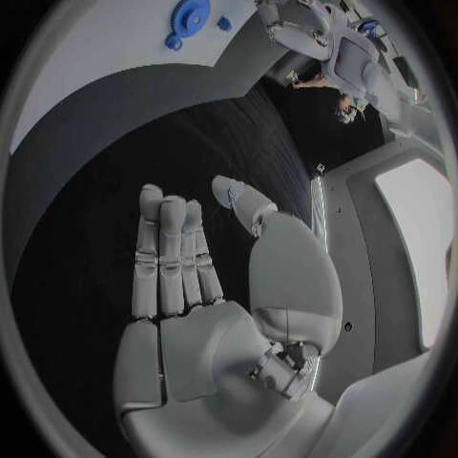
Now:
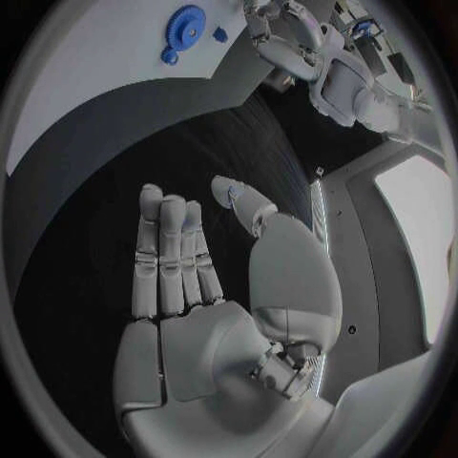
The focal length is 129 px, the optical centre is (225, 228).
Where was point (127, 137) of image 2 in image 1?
[126, 123]
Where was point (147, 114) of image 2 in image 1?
[147, 99]
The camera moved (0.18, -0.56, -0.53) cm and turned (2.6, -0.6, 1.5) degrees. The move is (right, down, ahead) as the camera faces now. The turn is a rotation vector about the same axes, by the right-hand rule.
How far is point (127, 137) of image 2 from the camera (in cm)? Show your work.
Same point in image 1: (126, 123)
Lens distortion: too large to triangulate
Estimated depth ≈ 19.6 cm
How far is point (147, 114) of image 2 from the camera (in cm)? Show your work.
Same point in image 1: (147, 99)
Lens distortion: too large to triangulate
Estimated depth ≈ 19.5 cm
